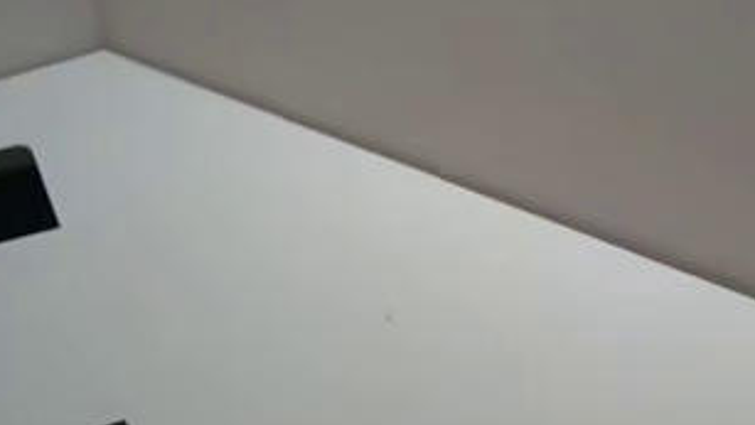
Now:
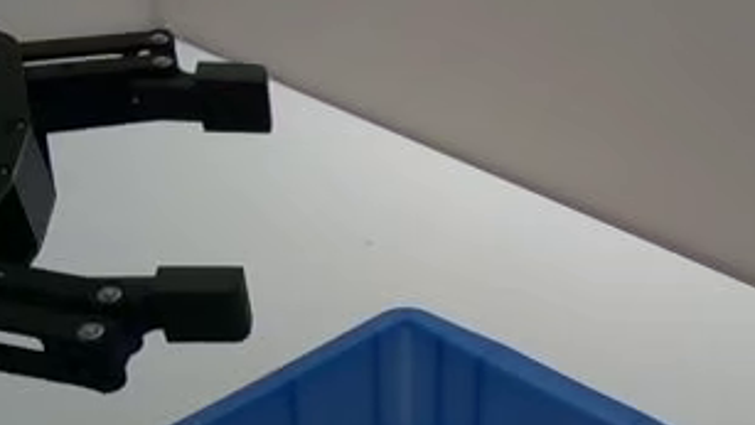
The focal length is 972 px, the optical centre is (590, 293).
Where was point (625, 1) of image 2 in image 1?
[674, 6]
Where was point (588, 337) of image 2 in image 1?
[672, 424]
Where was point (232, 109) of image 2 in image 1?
moved
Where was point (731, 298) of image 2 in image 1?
out of view
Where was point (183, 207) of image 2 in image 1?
[166, 289]
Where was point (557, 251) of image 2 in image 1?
[613, 307]
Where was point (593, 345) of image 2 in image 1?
out of view
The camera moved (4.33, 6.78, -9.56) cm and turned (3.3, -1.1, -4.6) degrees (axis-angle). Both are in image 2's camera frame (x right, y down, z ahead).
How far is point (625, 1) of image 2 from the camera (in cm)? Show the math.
Same point in image 1: (674, 6)
Lens distortion: small
With the camera's turn undone = (674, 6) rotated by (-3.3, 1.1, 4.6) degrees = (712, 74)
Shift in x = 712 − 625 = 87 px
Pixels from centre = 712 − 590 = 122 px
Depth = (focal length × move right − pixels from centre × move ahead) / shift = (972 × 4.33 − 122 × (-9.56)) / 87 = (4208.76 − (-1166.32)) / 87 = 5375.08 / 87 = 61.8 cm
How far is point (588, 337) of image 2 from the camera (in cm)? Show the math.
Same point in image 1: (672, 424)
Lens distortion: small
With the camera's turn undone = (672, 424) rotated by (-3.3, 1.1, 4.6) degrees = (679, 489)
Shift in y = 489 − 337 = 152 px
Pixels from centre = 489 − 293 = 196 px
Depth = (focal length × move down − pixels from centre × move ahead) / shift = (972 × 6.78 − 196 × (-9.56)) / 152 = (6590.16 − (-1873.76)) / 152 = 8463.92 / 152 = 55.7 cm
